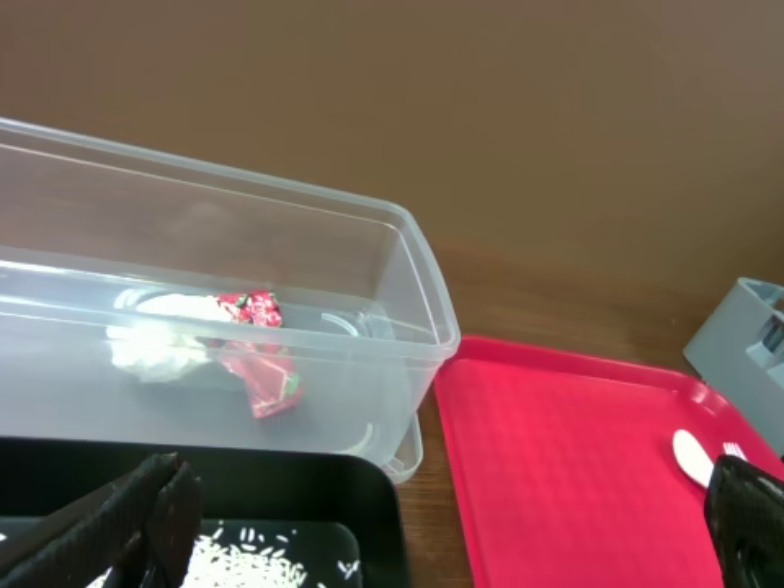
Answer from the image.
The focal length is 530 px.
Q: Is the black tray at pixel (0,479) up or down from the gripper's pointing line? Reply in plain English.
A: Move down.
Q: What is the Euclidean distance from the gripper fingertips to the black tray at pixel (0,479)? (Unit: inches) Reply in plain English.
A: It's 9.0 inches.
